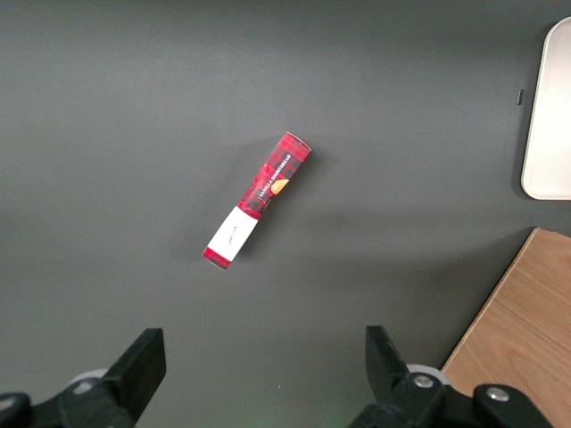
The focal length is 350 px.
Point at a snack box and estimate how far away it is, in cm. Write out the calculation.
Location: (257, 199)
Edge pixels: (213, 263), (300, 139)
Size in the image = √((300 - 213)² + (263 - 139)²) = 151 px
Actual size ≈ 21.5 cm
Distance from the camera = focal length · actual size / size in the image = 350 · 21.5 / 151 = 49.8 cm
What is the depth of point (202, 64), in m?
0.51
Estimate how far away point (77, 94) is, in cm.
51.8
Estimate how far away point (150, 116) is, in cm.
52.6
